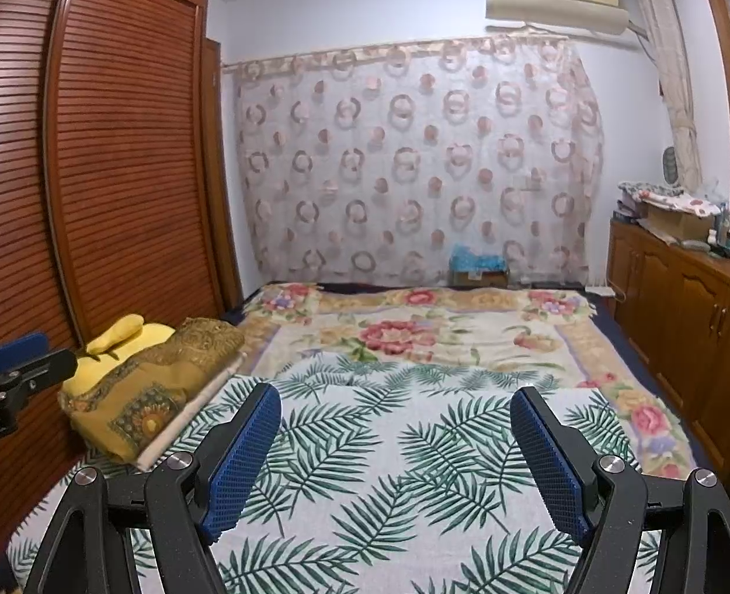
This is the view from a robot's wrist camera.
In this photo, of the spot at (x=385, y=50) and the spot at (x=436, y=323), the one closer to the camera is the spot at (x=436, y=323).
From the lens, the spot at (x=417, y=563) is about 0.24 metres away.
The straight-line distance between the spot at (x=668, y=182) and the spot at (x=223, y=319) is 2.54 metres.
Relative to the camera, the spot at (x=223, y=319) sits at a depth of 1.35 metres.
The spot at (x=604, y=20) and the spot at (x=473, y=3) sit about 0.80 metres from each other.
The camera is separated from the spot at (x=668, y=182) by 1.53 metres.
Seen from the camera, the spot at (x=473, y=3) lies at a depth of 1.53 metres.
Looking through the camera, the spot at (x=604, y=20) is about 1.27 metres away.
